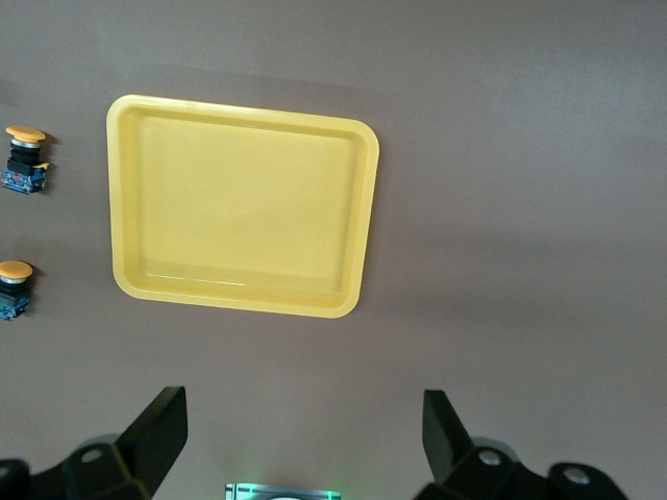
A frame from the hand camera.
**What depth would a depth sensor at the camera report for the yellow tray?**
roughly 21.5 in

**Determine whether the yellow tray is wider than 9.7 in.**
yes

